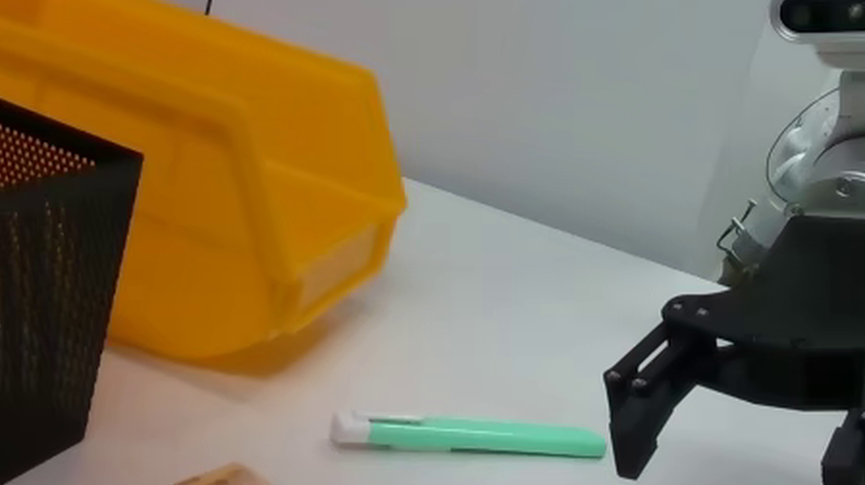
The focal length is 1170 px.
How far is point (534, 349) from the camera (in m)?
0.623
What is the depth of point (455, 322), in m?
0.627
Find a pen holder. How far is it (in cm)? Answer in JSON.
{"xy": [45, 189], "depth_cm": 35.2}
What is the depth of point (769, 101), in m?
2.635
